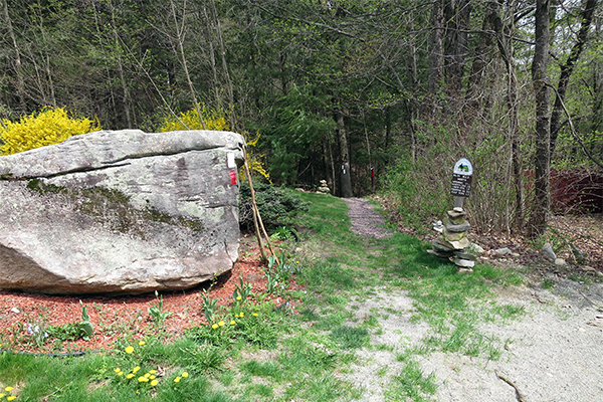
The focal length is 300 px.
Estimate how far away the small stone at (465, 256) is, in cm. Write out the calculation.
Edge pixels: (456, 254), (476, 257)
Actual span ≈ 34.1 cm
Apparent span = √((476 - 456)² + (257 - 254)²) = 20 px
Depth = focal length × actual span / apparent span = 300 × 34.1 / 20 = 511.5 cm
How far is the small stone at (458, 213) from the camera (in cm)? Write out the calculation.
Edge pixels: (447, 214), (465, 211)
Actual span ≈ 31.0 cm
Apparent span = √((465 - 447)² + (214 - 211)²) = 18 px
Depth = focal length × actual span / apparent span = 300 × 31.0 / 18 = 516.7 cm
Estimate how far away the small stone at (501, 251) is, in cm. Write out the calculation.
Edge pixels: (494, 252), (511, 250)
Actual span ≈ 32.4 cm
Apparent span = √((511 - 494)² + (252 - 250)²) = 17 px
Depth = focal length × actual span / apparent span = 300 × 32.4 / 17 = 571.8 cm
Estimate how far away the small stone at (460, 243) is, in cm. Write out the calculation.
Edge pixels: (450, 244), (468, 240)
Actual span ≈ 31.1 cm
Apparent span = √((468 - 450)² + (244 - 240)²) = 18 px
Depth = focal length × actual span / apparent span = 300 × 31.1 / 18 = 518.3 cm
